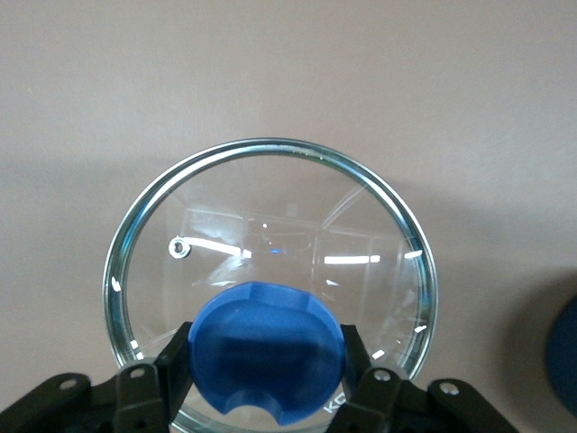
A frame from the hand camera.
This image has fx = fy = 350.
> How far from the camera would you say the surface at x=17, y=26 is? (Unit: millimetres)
326
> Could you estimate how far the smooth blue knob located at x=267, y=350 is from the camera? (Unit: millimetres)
135
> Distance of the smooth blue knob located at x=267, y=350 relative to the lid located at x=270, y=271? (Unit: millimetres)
183
